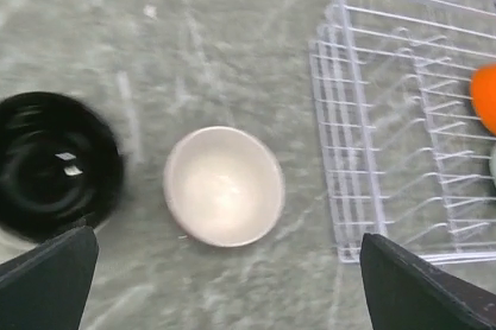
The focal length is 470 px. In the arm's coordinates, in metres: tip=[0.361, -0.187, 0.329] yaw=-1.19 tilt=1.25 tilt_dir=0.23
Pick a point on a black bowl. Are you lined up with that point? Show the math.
Black bowl: at (46, 165)
Spot straight below the gripper: (101, 307)
Offset right in the image: about -0.062 m
Offset up in the image: about 0.103 m
Image right, in the arm's axes = (cos(yaw), sin(yaw)) = (cos(-1.19), sin(-1.19)) = (0.372, -0.928)
Image up, in the arm's axes = (-sin(yaw), cos(yaw)) = (0.928, 0.372)
Move = offset right * image right + offset up * image up = -0.062 * (0.372, -0.928) + 0.103 * (0.928, 0.372) = (0.073, 0.096) m
New position = tip + move = (0.361, -0.187) + (0.073, 0.096) = (0.434, -0.091) m
Distance to move = sqrt(0.073^2 + 0.096^2) = 0.121 m
Lined up (within 0.02 m)? 0.121 >= 0.02, so no
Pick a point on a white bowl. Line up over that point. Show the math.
White bowl: at (225, 186)
Spot straight below the gripper: (101, 307)
Offset right in the image: about 0.109 m
Offset up in the image: about 0.125 m
Image right, in the arm's axes = (cos(yaw), sin(yaw)) = (cos(-1.19), sin(-1.19)) = (0.372, -0.928)
Image up, in the arm's axes = (-sin(yaw), cos(yaw)) = (0.928, 0.372)
Move = offset right * image right + offset up * image up = 0.109 * (0.372, -0.928) + 0.125 * (0.928, 0.372) = (0.157, -0.055) m
New position = tip + move = (0.361, -0.187) + (0.157, -0.055) = (0.518, -0.242) m
Distance to move = sqrt(0.157^2 + (-0.055)^2) = 0.166 m
Lined up already (within 0.02 m)? 0.166 >= 0.02, so no
